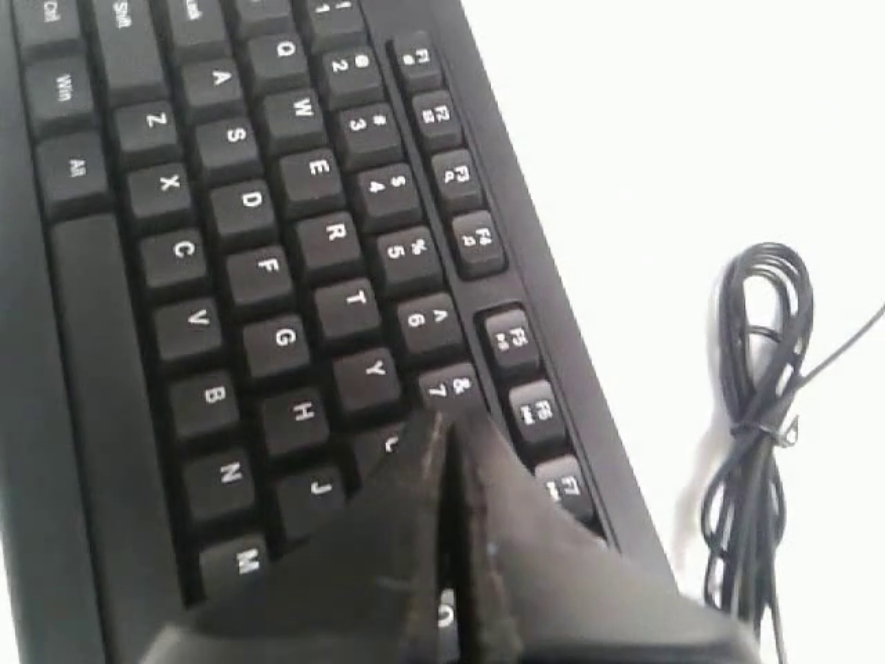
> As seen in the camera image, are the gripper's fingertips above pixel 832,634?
Yes.
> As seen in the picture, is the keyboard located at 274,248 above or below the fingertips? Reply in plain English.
In the picture, the keyboard located at 274,248 is above the fingertips.
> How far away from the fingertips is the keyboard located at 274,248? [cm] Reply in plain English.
Distance from the fingertips to the keyboard located at 274,248: 8.4 centimetres.
